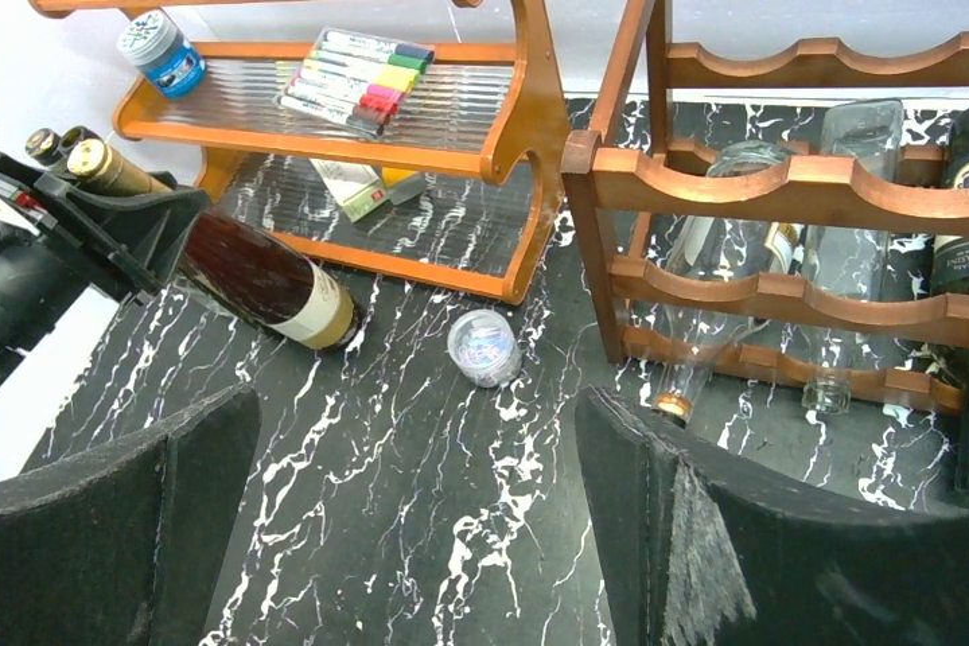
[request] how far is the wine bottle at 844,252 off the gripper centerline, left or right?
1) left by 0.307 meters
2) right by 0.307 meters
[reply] 2)
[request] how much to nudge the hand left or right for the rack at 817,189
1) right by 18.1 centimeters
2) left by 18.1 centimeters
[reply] 1)
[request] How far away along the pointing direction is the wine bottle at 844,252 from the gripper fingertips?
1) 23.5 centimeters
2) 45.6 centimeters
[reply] 1)
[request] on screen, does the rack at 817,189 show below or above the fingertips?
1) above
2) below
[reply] 1)
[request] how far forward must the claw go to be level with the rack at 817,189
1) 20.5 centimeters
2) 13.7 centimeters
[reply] 2)
